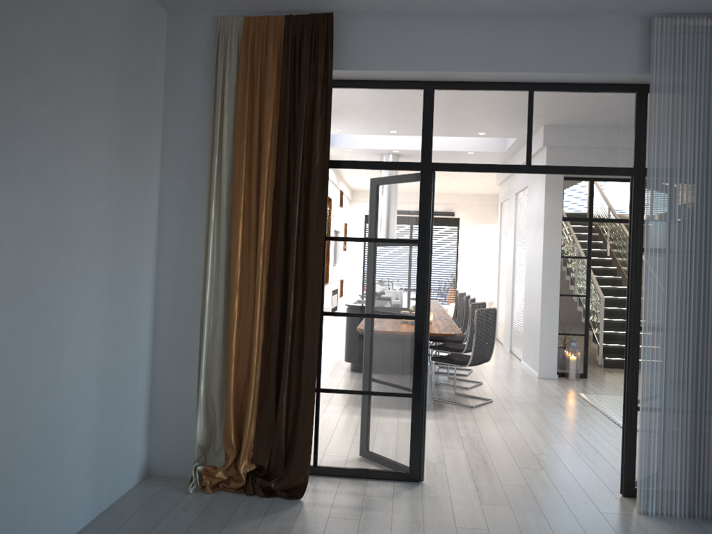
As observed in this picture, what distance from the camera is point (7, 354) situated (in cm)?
260

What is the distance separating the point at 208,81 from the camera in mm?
4082

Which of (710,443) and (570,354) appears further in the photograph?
(570,354)

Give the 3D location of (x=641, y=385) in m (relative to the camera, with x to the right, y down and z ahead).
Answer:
(1.75, 0.82, 3.77)

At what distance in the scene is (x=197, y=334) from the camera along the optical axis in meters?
4.06

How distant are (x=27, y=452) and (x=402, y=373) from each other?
227cm

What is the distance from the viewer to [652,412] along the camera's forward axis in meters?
3.75

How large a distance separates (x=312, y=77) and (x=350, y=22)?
0.45 metres

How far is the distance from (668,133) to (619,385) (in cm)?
496

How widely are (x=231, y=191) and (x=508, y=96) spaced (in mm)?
1946

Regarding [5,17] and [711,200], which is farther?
[711,200]

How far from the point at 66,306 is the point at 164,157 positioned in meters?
1.40

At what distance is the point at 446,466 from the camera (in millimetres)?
4485

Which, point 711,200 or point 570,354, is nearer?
point 711,200

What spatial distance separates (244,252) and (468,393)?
13.1ft

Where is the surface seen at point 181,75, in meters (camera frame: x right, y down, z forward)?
(-1.16, -1.17, 4.10)

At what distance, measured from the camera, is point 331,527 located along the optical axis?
339 centimetres

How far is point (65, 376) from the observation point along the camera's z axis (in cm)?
304

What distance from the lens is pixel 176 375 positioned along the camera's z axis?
4065 mm

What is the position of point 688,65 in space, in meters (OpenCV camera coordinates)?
(2.04, -1.14, 3.79)

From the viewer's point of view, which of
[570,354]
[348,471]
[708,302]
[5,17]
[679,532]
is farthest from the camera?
[570,354]

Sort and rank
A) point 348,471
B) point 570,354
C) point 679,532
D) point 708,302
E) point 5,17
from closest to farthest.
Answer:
point 5,17, point 679,532, point 708,302, point 348,471, point 570,354

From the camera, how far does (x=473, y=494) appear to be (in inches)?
156
